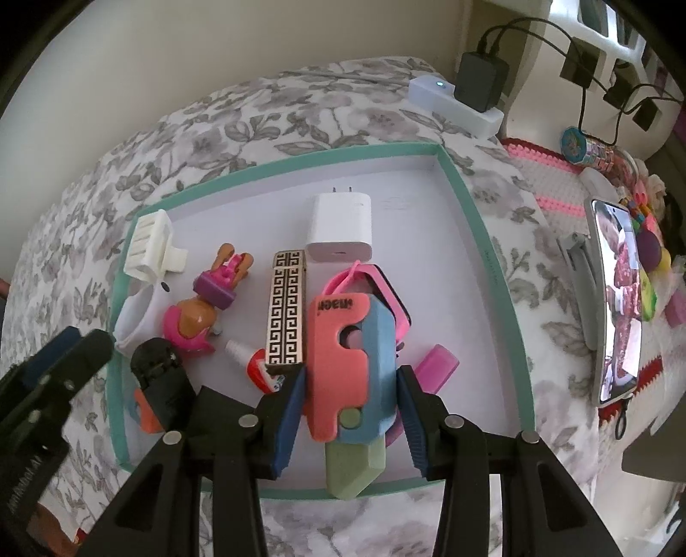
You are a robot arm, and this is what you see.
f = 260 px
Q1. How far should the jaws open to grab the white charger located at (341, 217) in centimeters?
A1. Just about 3.9 cm.

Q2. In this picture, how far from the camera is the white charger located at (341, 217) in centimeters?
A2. The white charger located at (341, 217) sits about 16.5 cm away.

